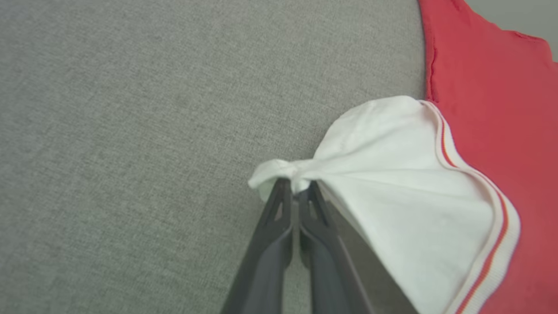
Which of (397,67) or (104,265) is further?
(397,67)

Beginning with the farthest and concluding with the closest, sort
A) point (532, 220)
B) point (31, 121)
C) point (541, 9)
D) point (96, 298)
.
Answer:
point (541, 9), point (532, 220), point (31, 121), point (96, 298)

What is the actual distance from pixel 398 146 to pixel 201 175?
118 mm

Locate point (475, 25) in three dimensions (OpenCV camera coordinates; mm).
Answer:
(224, -150, 312)

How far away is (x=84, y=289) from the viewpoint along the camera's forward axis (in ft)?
0.395

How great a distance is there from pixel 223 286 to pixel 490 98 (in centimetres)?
26.9

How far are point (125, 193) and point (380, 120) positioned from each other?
15.1cm

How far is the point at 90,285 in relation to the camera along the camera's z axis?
12.1 centimetres

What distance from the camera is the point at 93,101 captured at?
15.5cm

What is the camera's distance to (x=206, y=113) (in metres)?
0.168

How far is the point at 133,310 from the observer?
0.398ft

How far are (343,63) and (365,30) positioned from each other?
0.056 m

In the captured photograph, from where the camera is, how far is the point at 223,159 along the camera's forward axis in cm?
15.7

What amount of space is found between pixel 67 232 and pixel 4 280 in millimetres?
31

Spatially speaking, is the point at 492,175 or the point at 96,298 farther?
the point at 492,175

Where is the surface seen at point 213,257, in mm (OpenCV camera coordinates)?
(-32, 49, 135)

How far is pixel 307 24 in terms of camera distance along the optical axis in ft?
0.755

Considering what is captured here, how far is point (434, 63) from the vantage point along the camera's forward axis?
241mm

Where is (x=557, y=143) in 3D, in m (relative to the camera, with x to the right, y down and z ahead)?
(0.249, -0.012, 0.236)

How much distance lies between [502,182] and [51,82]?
0.301 m

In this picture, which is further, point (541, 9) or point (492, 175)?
point (541, 9)

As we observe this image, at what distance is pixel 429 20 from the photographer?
0.925ft

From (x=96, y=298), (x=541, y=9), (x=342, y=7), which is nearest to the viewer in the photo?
(x=96, y=298)
